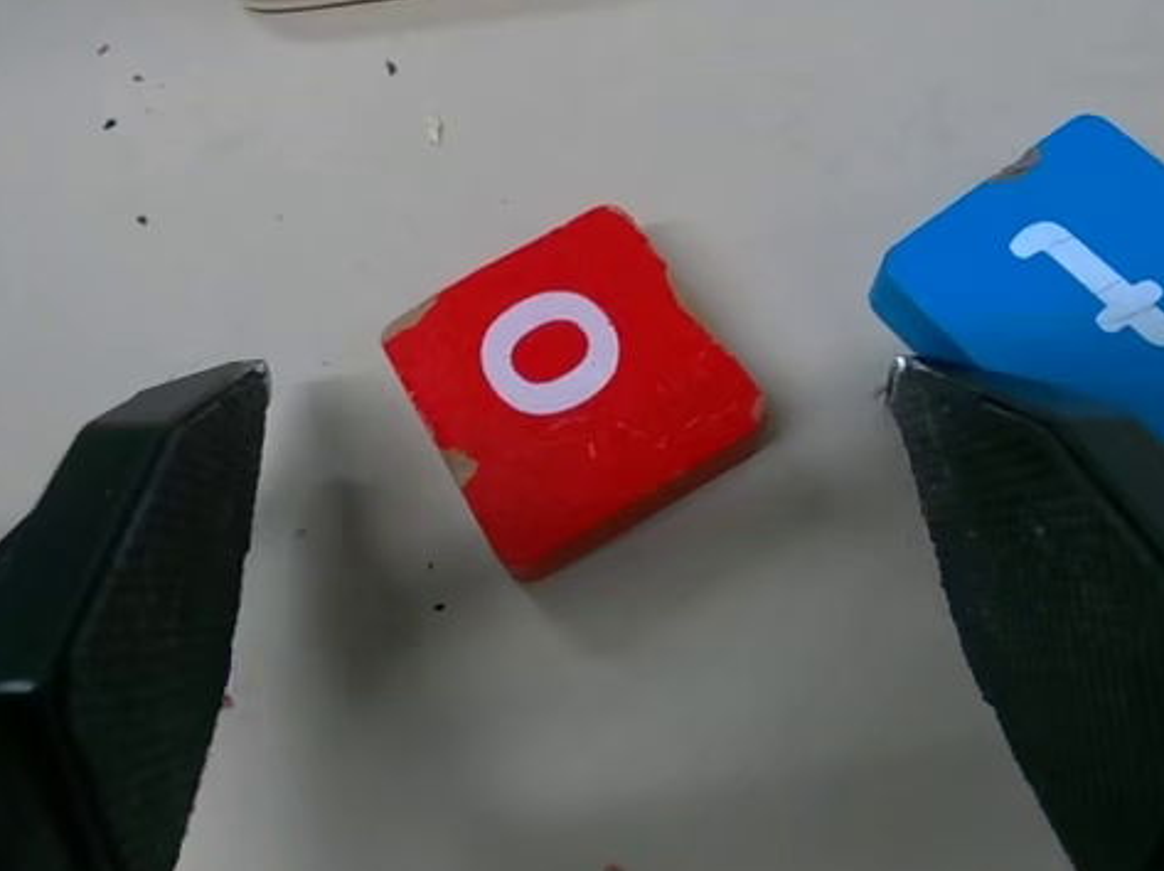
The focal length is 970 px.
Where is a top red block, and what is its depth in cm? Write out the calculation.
Pixel: (579, 402)
Edges: (501, 259), (652, 510)
Size in pixels = sqrt((652 - 501)**2 + (510 - 259)**2) = 293 px
True size ~ 3.4 cm
Depth = focal length * true size / size in pixels = 970 * 3.4 / 293 = 11.3 cm
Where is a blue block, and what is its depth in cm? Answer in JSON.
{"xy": [1086, 274], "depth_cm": 10.4}
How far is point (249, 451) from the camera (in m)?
0.095
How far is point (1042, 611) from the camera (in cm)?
7.3
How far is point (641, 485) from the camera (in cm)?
10.2
